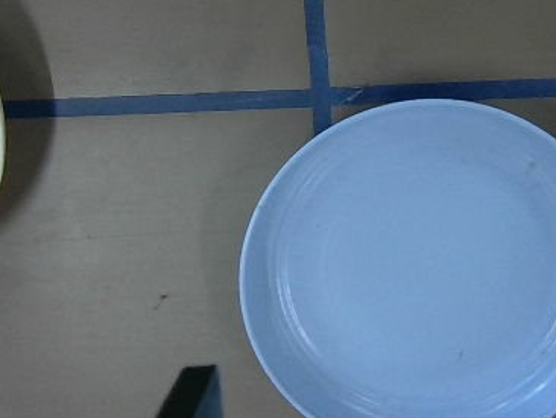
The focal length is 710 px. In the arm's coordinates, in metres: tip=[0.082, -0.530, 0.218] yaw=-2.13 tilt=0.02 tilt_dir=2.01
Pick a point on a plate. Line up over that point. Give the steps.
Plate: at (432, 271)
Going straight down, the gripper lands at: (407, 178)
Error right in the image ≈ 0.012 m
Error up in the image ≈ -0.054 m
Image right, in the arm's axes = (cos(yaw), sin(yaw)) = (cos(-2.13), sin(-2.13)) = (-0.531, -0.848)
Image up, in the arm's axes = (-sin(yaw), cos(yaw)) = (0.848, -0.531)
Move = error right × image right + error up × image up = 0.012 × (-0.531, -0.848) + (-0.054) × (0.848, -0.531) = (-0.052, 0.018) m
Target = tip + move = (0.082, -0.530) + (-0.052, 0.018) = (0.030, -0.512) m
Length of the move = √((-0.052)² + 0.018²) = 0.055 m
Lined up before moving (within 0.02 m)? 0.055 ≥ 0.02, so no
